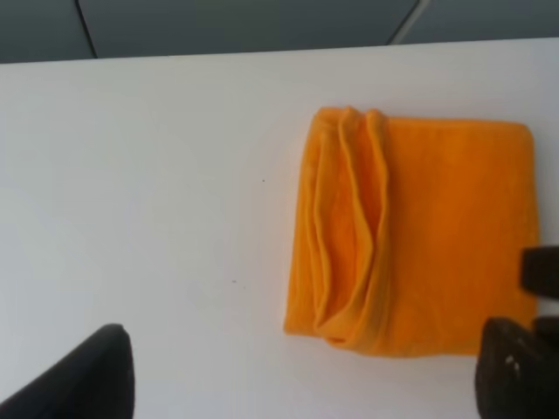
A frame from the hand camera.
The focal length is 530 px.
The side-to-side move that centers the gripper on the towel at 415,239 is 9.0 centimetres right.
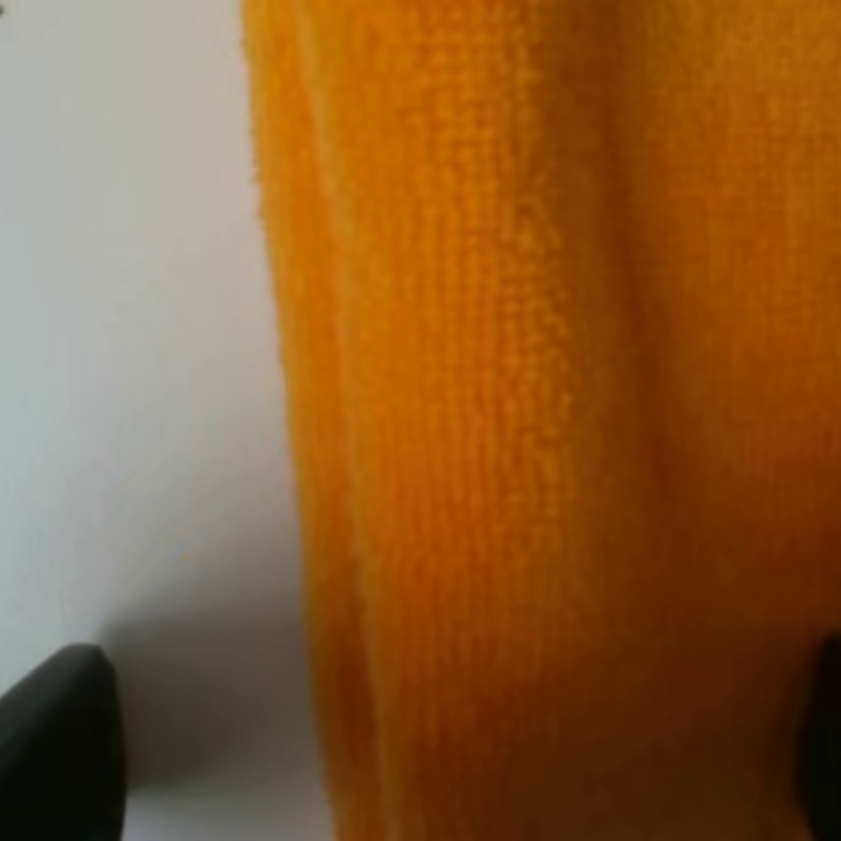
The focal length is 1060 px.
The side-to-side move that centers the gripper on the terry cloth at 587,351 is 1.2 centimetres right.
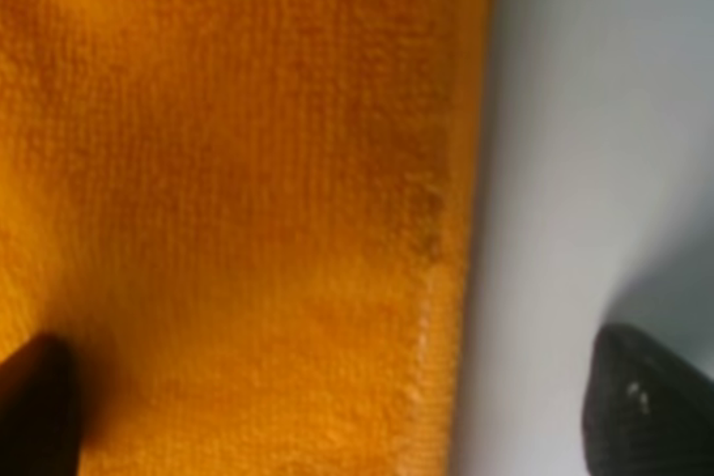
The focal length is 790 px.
The side-to-side move that centers the gripper on the towel at 178,137 is 1.9 centimetres left.
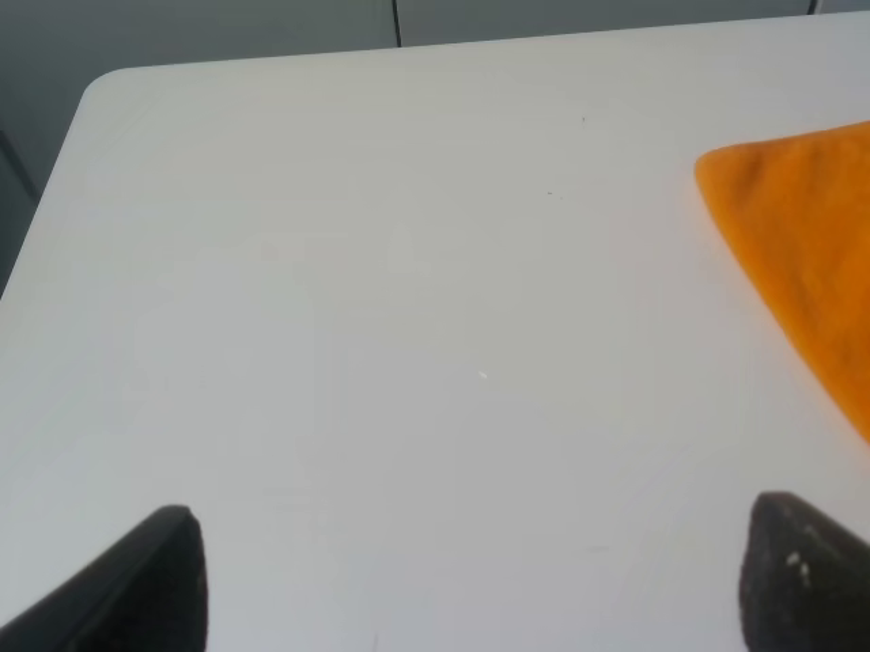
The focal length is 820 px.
The side-to-side move that centers the gripper on the towel at 804,258 is 20.3 centimetres right.
